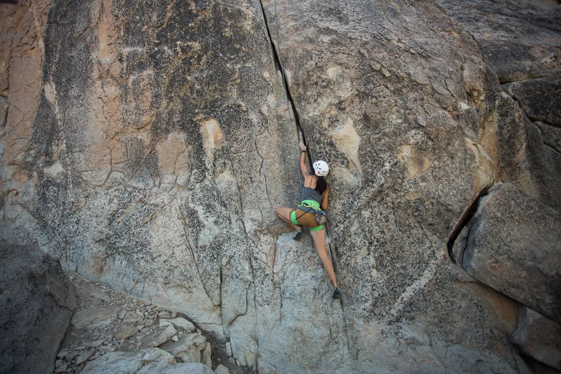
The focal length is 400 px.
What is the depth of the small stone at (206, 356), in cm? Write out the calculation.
Edges: (207, 342), (208, 366)
Physical size ≈ 21.6 cm
Apparent size = √((208 − 207)² + (366 − 342)²) = 24 px
Depth = focal length × physical size ÷ apparent size = 400 × 21.6 ÷ 24 = 360.0 cm
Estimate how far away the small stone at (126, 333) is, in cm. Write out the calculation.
Edges: (115, 338), (136, 327)
Physical size ≈ 20.0 cm
Apparent size = √((136 − 115)² + (338 − 327)²) = 24 px
Depth = focal length × physical size ÷ apparent size = 400 × 20.0 ÷ 24 = 333.3 cm
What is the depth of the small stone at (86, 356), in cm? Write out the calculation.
Edges: (75, 363), (94, 349)
Physical size ≈ 18.1 cm
Apparent size = √((94 − 75)² + (363 − 349)²) = 24 px
Depth = focal length × physical size ÷ apparent size = 400 × 18.1 ÷ 24 = 301.7 cm
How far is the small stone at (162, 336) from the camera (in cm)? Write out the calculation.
Edges: (150, 346), (174, 327)
Physical size ≈ 26.2 cm
Apparent size = √((174 − 150)² + (346 − 327)²) = 31 px
Depth = focal length × physical size ÷ apparent size = 400 × 26.2 ÷ 31 = 338.1 cm
